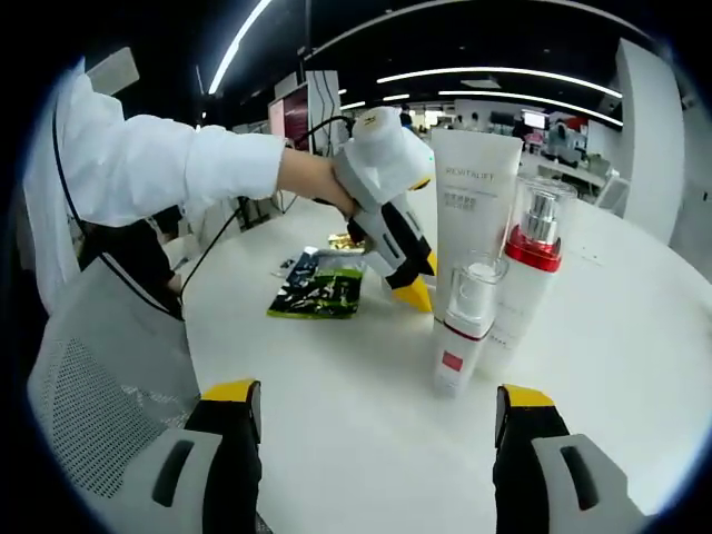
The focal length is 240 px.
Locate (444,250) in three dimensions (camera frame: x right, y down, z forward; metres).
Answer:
(0.055, -0.020, 0.169)

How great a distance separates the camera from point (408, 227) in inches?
10.11

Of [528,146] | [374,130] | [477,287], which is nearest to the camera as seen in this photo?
[477,287]

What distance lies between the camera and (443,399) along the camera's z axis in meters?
0.17

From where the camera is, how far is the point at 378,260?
0.22 metres

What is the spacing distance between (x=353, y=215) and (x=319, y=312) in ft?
0.42

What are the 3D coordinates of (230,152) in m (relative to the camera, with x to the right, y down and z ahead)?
(-0.131, -0.117, 0.169)

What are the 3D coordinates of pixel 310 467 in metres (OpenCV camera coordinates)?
(-0.045, 0.144, 0.131)

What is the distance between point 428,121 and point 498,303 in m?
5.49

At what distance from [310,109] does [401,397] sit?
0.71 meters

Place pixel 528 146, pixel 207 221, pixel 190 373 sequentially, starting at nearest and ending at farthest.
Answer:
pixel 190 373
pixel 207 221
pixel 528 146

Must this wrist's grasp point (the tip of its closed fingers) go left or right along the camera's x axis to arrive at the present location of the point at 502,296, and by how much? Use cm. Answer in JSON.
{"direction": "right", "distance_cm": 7.7}

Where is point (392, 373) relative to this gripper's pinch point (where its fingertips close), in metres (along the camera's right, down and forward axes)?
(0.008, 0.032, 0.075)

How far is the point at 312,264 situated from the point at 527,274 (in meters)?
0.31

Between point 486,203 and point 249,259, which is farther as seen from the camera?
point 249,259

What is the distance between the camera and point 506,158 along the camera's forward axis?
0.11 meters

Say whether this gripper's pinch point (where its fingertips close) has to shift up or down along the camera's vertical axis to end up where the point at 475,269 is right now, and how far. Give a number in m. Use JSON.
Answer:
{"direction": "up", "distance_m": 0.060}

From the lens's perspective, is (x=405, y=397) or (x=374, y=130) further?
(x=405, y=397)

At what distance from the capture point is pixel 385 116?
0.14 meters

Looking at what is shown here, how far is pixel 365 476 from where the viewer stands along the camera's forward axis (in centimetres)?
12.5

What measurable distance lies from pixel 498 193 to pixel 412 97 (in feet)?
18.48

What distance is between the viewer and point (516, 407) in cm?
7.4

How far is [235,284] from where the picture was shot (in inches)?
13.72

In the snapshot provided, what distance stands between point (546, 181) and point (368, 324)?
0.22 meters

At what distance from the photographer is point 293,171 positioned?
19.7 cm

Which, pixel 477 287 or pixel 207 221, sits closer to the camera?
pixel 477 287

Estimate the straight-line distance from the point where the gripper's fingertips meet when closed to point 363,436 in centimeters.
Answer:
7.6
